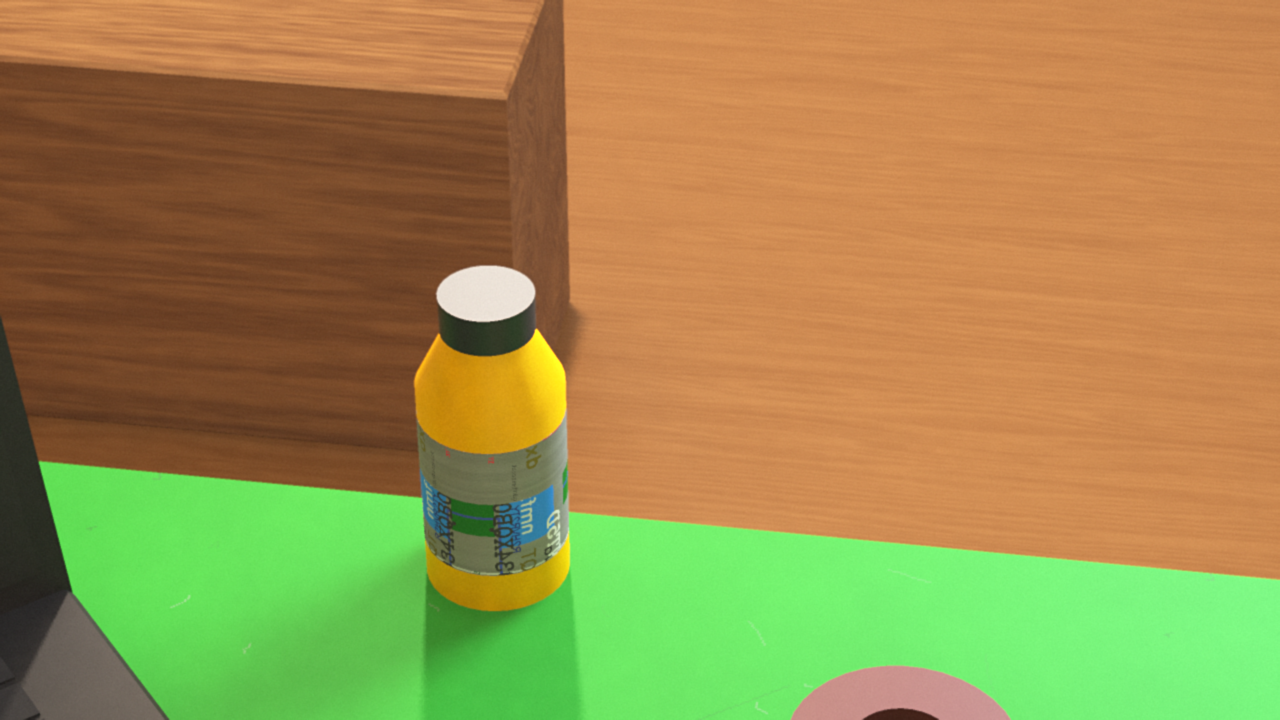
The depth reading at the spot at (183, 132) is 2.19 m.
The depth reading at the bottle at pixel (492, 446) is 0.80 m.
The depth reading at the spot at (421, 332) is 2.28 m.
